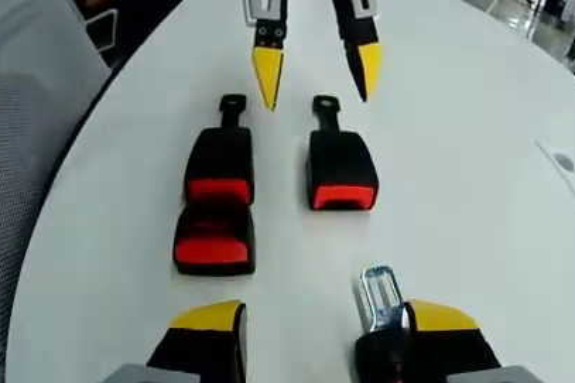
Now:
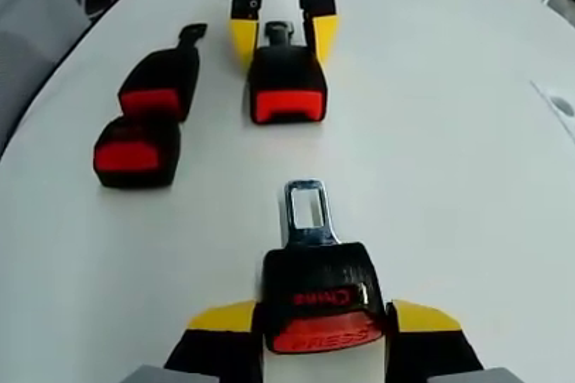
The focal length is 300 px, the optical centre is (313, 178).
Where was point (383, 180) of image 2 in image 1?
[428, 257]
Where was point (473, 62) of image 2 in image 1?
[485, 129]
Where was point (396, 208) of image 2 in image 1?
[440, 280]
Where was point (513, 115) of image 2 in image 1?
[522, 179]
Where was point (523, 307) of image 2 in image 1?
[537, 345]
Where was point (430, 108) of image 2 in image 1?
[456, 184]
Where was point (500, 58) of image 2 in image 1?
[507, 120]
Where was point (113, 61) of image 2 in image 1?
[152, 129]
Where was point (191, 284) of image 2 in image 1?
[287, 360]
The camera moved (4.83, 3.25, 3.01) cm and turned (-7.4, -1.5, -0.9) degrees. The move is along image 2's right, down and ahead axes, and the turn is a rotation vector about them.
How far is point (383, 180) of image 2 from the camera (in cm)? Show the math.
In image 1: (428, 257)
Lens distortion: too large to triangulate
Estimated depth: about 18.4 cm
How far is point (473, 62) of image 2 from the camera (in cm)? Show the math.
In image 1: (485, 129)
Lens distortion: too large to triangulate
Estimated depth: about 30.1 cm
